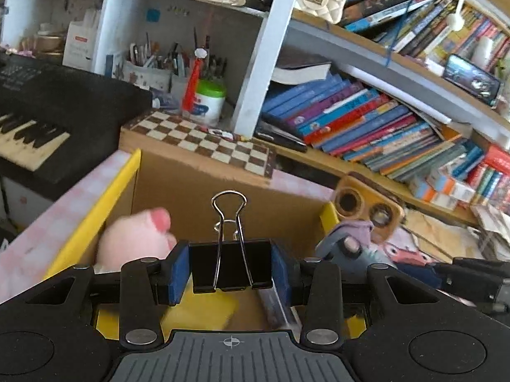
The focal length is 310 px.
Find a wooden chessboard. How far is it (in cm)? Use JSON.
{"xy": [237, 152], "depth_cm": 57.3}
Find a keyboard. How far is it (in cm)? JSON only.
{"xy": [40, 122], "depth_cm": 51.2}
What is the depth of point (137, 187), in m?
0.36
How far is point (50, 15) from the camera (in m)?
0.86
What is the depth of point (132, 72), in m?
0.77
